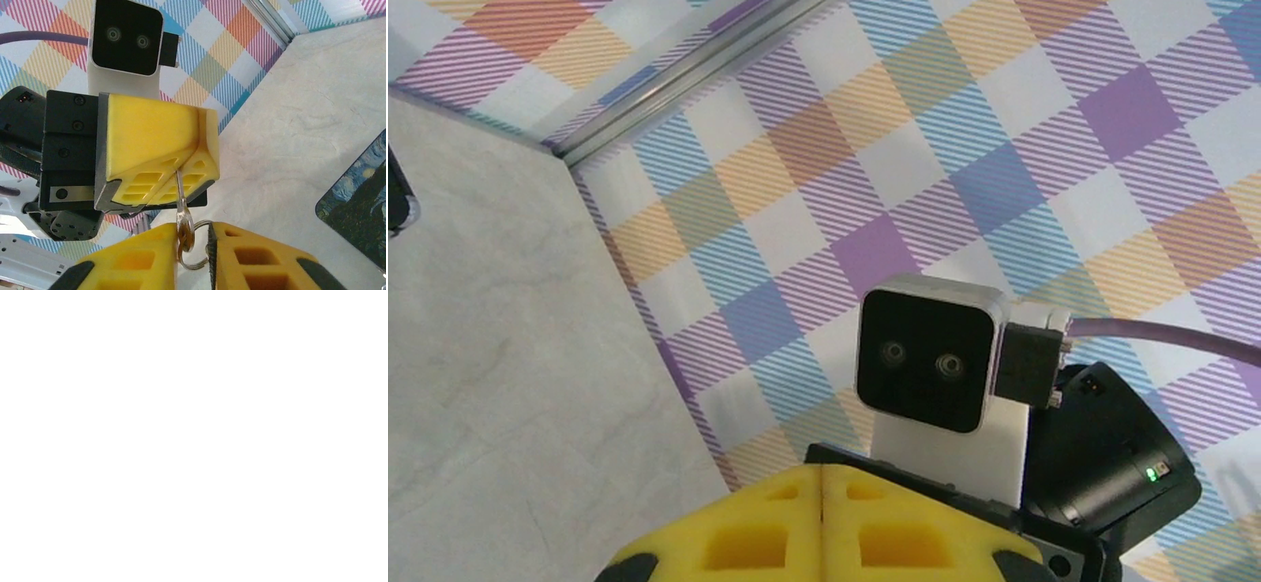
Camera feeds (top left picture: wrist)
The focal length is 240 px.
**Please compare the surface at (x=263, y=133) and the surface at (x=139, y=245) and say which is nearer to the camera.
(A) the surface at (x=139, y=245)
(B) the surface at (x=263, y=133)**
A

**The thin metal key at (x=183, y=199) and the surface at (x=99, y=72): which is further from the camera?
(A) the thin metal key at (x=183, y=199)
(B) the surface at (x=99, y=72)**
B

**Could you check which is nearer to the camera, the surface at (x=34, y=93) or the surface at (x=303, y=110)?
(A) the surface at (x=34, y=93)
(B) the surface at (x=303, y=110)**
A

**More than 210 mm between the camera and the surface at (x=307, y=210)?
(A) No
(B) Yes**
B

**Report the depth value at the surface at (x=184, y=145).
(A) 79 mm
(B) 39 mm
(C) 9 mm
(D) 19 mm**
A

**How much distance lies between the thin metal key at (x=183, y=199) and the surface at (x=263, y=133), point to point?
(A) 5019 mm
(B) 481 mm
(C) 1052 mm
(D) 2298 mm**
B

